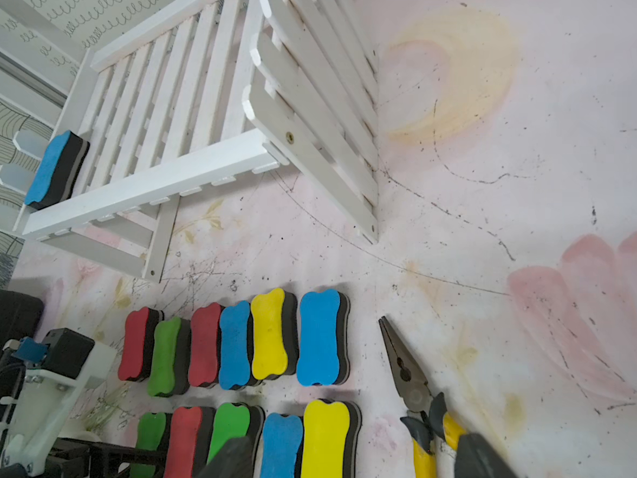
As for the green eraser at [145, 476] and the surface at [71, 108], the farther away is the surface at [71, 108].
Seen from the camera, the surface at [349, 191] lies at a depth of 27.1 centimetres.
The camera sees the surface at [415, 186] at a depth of 31.6 centimetres.
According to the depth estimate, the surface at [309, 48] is 25.4 centimetres from the camera.
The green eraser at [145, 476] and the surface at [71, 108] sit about 34.0 centimetres from each other.
